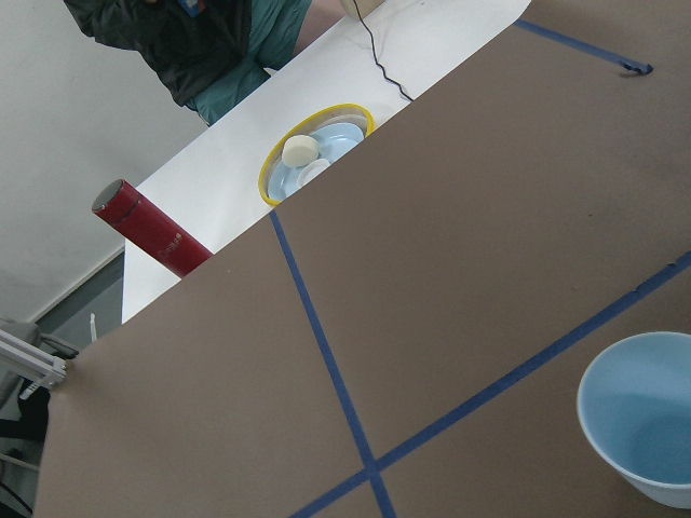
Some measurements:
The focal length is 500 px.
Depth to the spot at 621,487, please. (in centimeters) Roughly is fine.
30 centimeters
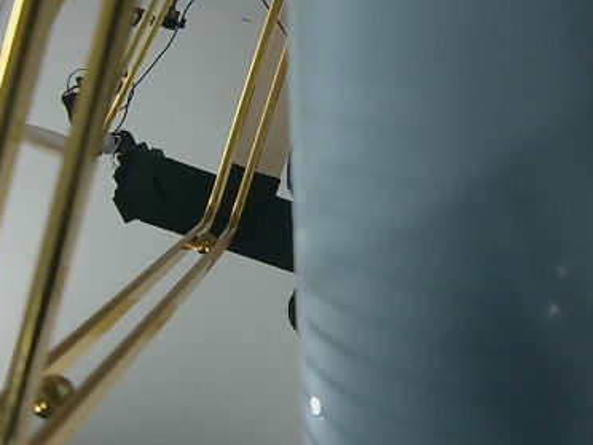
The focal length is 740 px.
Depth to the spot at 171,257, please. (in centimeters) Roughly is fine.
23 centimeters
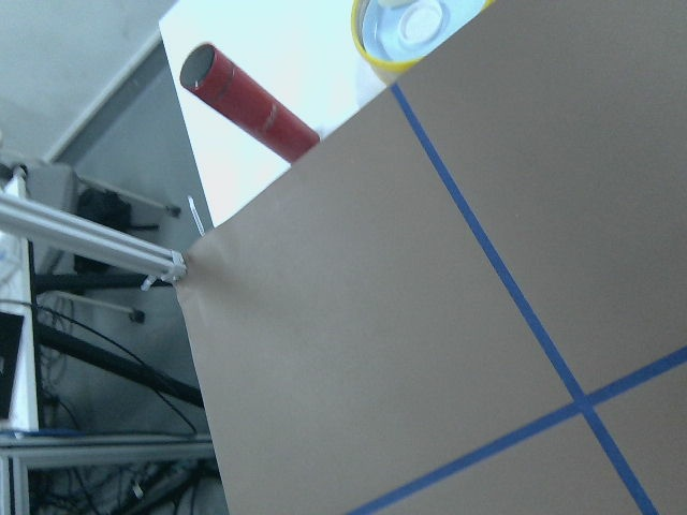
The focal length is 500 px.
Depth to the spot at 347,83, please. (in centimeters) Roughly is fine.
77 centimeters
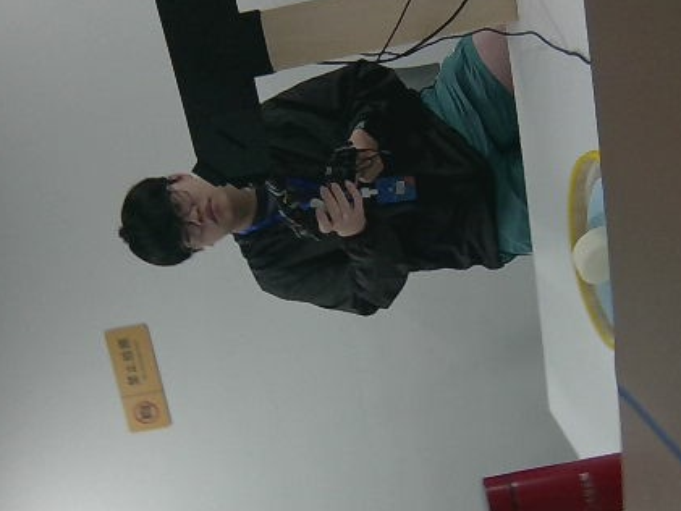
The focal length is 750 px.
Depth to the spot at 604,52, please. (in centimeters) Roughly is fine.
58 centimeters
